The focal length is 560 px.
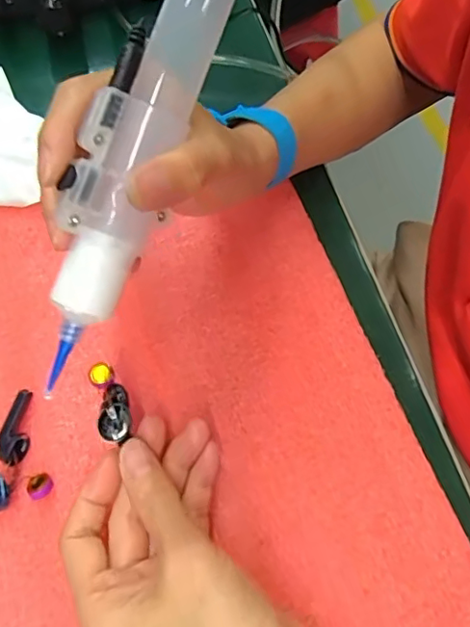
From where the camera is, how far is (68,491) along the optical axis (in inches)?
10.92

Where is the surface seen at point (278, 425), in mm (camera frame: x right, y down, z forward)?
(21, 54, 295)

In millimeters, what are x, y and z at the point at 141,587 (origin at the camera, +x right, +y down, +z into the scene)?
(-36, 101, 226)

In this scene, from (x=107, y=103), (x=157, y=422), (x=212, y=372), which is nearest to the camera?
(x=107, y=103)

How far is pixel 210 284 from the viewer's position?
0.320m

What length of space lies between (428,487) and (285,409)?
0.074 m

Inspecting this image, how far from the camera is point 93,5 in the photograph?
15.89 inches

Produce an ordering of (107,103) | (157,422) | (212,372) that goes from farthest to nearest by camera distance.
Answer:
(212,372) → (157,422) → (107,103)

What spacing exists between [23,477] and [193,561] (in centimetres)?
10.8

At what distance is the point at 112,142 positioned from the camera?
7.70 inches

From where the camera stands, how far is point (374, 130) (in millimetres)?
372

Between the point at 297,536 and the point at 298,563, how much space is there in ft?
0.035

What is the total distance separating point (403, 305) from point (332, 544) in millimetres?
217

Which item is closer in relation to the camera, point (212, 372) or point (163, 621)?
point (163, 621)

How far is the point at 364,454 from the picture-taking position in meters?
0.290

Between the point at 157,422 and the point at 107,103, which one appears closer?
the point at 107,103

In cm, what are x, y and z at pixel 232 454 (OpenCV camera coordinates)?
(-0.2, 6.7, 28.9)

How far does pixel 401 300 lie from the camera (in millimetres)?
444

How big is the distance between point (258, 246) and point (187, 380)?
89mm

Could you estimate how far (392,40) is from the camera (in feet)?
1.153

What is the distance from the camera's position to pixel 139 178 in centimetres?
18.3

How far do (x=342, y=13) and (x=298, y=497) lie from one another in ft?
2.834

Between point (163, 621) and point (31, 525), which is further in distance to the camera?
point (31, 525)
